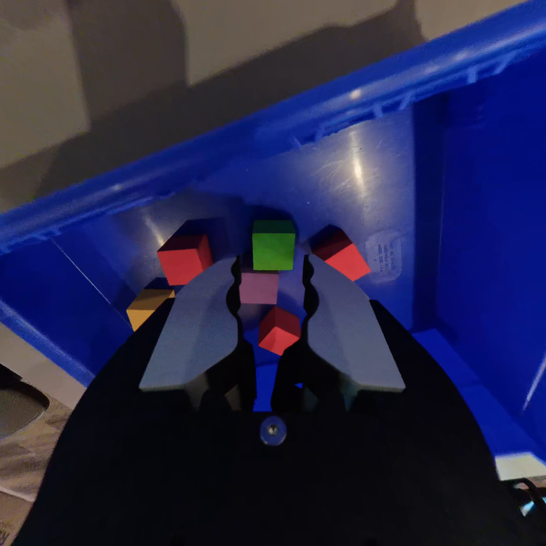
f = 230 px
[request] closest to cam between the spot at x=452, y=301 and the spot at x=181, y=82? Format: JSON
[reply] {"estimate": "spot at x=181, y=82"}
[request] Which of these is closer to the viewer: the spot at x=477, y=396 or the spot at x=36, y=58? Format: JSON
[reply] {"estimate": "spot at x=36, y=58"}
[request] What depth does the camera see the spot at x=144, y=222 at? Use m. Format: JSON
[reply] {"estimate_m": 0.155}
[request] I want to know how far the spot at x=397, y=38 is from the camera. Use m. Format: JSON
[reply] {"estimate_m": 0.110}
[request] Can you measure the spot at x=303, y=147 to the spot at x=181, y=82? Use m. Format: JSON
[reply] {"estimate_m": 0.071}
